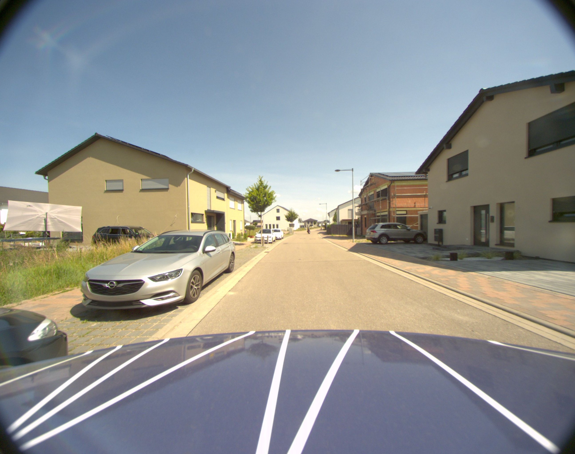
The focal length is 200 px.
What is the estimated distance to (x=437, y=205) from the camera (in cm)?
1337

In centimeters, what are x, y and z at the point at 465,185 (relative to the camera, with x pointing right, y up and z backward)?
(971, 238, -1109)

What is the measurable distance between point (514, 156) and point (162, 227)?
68.4 feet

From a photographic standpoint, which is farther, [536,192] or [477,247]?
[477,247]

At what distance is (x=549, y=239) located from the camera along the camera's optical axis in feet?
24.2

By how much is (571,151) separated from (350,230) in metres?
27.5

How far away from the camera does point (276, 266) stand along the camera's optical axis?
867cm

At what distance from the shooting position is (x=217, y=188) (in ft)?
70.1

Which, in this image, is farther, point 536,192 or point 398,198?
point 398,198

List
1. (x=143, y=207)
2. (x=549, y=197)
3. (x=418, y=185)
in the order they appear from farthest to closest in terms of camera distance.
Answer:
(x=418, y=185) > (x=143, y=207) > (x=549, y=197)

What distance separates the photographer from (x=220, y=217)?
821 inches

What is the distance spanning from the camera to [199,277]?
447 centimetres

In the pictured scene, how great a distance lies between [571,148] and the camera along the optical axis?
6.73 meters

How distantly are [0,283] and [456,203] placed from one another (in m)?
17.6

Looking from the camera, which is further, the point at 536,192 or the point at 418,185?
the point at 418,185

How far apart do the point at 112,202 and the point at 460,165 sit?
24.2m

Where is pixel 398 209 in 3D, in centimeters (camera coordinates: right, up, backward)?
(1086, 199, -1997)

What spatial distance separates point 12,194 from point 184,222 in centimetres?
4274

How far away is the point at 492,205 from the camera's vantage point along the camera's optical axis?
31.3 feet

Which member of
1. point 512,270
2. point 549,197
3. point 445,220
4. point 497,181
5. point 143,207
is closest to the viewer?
point 512,270

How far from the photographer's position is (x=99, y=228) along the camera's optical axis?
52.8ft

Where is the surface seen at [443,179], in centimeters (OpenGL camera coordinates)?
(980, 313, -1277)

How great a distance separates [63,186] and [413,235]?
91.0ft
